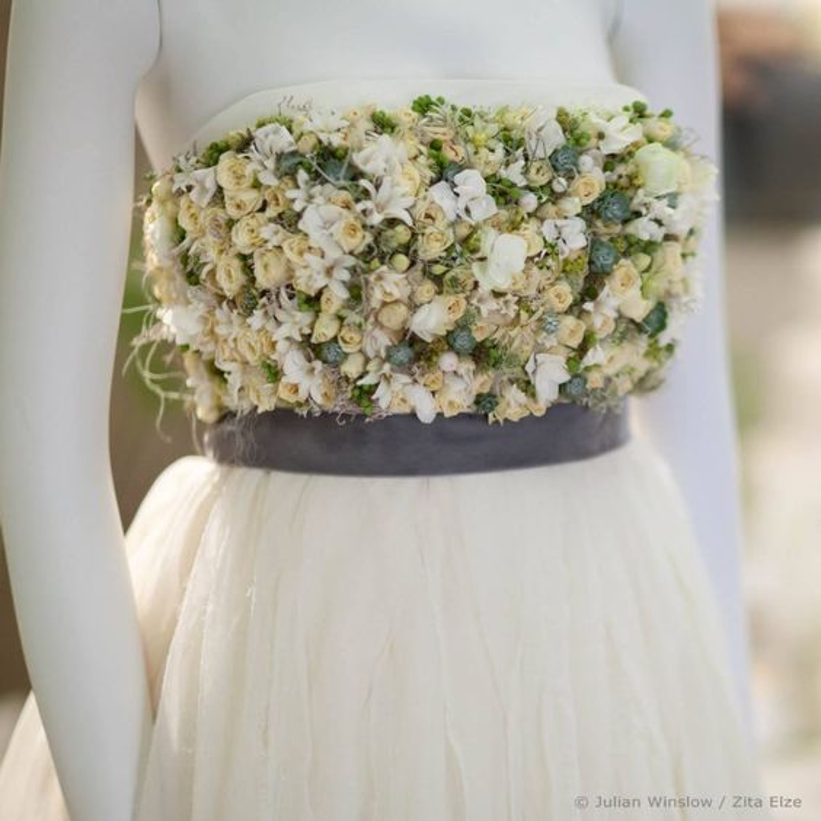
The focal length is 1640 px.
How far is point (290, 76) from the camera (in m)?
0.956
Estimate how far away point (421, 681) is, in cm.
92.5
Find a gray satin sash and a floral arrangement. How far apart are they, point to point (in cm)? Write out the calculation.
Gray satin sash: at (414, 441), depth ≈ 95.5 cm
Floral arrangement: at (425, 258), depth ≈ 91.3 cm
Offset across the image ≈ 10.3 cm
Depth offset = 95.5 - 91.3 = 4.2 cm
Straight-line distance = √(offset across the image² + depth offset²) = √(10.3² + 4.2²) = 11.1 cm
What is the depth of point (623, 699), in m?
0.956
